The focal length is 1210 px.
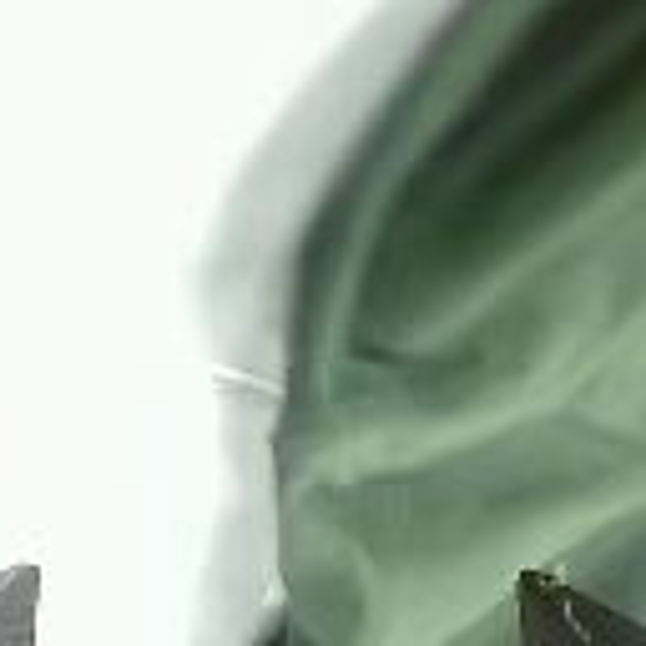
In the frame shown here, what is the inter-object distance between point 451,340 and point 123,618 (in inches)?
3.10

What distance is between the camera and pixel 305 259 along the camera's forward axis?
0.629ft

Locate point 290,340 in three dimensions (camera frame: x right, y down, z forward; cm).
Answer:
(-0.5, 0.3, 20.1)

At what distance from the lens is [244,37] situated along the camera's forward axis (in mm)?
161

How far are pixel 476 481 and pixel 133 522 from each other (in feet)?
0.29

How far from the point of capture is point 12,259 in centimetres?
15.8

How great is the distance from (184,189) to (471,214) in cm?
5.8

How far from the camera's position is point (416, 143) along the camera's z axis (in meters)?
0.19

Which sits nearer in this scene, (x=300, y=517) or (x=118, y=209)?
(x=118, y=209)

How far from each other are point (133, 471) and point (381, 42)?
78 mm

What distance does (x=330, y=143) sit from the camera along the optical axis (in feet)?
0.60

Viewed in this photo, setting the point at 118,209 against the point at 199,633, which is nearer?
the point at 118,209

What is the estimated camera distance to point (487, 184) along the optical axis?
0.21 meters

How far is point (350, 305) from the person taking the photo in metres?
0.20

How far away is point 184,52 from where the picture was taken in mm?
157

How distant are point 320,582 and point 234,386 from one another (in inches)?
2.49

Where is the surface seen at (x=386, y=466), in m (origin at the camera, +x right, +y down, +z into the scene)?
(0.012, 0.028, 0.232)

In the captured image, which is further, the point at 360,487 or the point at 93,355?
the point at 360,487

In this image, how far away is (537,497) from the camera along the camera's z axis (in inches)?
10.66

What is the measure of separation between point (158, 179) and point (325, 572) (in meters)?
0.11

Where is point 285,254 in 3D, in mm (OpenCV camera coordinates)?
(-6, -10, 188)
